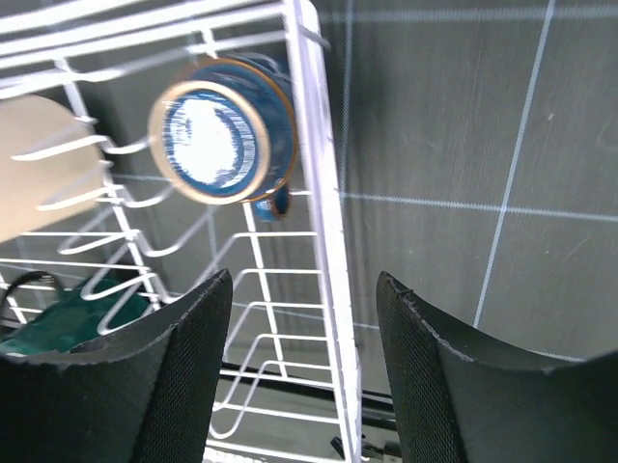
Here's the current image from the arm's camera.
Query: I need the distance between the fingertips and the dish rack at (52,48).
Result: Distance is 26.5 centimeters.
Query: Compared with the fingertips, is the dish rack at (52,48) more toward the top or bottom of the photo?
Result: The dish rack at (52,48) is closer to the top edge than the fingertips.
